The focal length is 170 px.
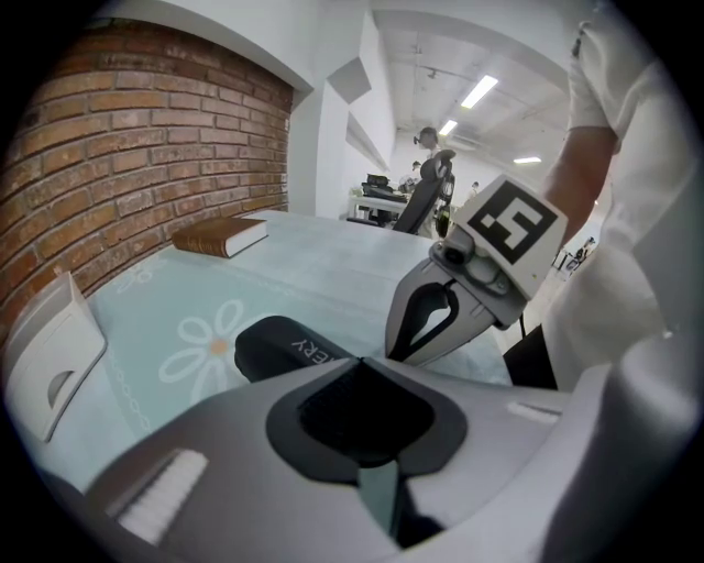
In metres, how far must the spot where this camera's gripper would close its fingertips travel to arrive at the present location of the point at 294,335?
0.056

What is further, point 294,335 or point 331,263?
point 331,263

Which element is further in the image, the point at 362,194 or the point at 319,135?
the point at 362,194

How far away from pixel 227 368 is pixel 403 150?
5201 mm

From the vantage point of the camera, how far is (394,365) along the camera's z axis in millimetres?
97

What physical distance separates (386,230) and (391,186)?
5.924ft

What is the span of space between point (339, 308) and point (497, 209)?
0.216 m

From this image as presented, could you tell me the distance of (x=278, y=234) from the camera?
453mm

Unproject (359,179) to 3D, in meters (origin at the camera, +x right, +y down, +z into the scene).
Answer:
(0.078, -1.509, 2.267)

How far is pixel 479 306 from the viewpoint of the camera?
12.7 centimetres

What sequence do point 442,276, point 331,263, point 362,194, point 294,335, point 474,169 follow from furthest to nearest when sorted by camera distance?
1. point 474,169
2. point 362,194
3. point 331,263
4. point 442,276
5. point 294,335

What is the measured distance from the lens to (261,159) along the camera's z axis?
0.626m

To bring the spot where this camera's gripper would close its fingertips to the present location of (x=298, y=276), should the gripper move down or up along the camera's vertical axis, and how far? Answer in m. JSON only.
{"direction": "up", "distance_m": 0.060}

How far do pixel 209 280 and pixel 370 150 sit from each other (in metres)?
2.924

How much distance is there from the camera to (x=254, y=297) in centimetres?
22.9

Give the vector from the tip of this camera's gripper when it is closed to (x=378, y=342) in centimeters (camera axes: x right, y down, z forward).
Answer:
(2.3, 2.4, 8.5)

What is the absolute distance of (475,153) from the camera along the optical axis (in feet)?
10.415

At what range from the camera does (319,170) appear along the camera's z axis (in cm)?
85.1

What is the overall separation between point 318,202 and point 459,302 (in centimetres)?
101.3

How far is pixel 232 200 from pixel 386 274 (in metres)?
0.698

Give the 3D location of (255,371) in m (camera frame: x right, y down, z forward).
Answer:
(-0.080, 0.075, 0.114)

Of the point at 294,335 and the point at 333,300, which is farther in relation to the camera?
the point at 333,300

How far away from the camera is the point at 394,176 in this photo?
4.006 meters

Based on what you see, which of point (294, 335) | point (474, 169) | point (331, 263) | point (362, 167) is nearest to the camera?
point (294, 335)

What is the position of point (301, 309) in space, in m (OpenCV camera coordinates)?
(-0.073, 0.042, 0.225)

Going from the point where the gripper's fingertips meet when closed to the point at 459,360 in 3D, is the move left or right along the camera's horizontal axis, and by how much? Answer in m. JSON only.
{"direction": "right", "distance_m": 0.128}

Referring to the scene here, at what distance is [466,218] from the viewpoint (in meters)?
0.124
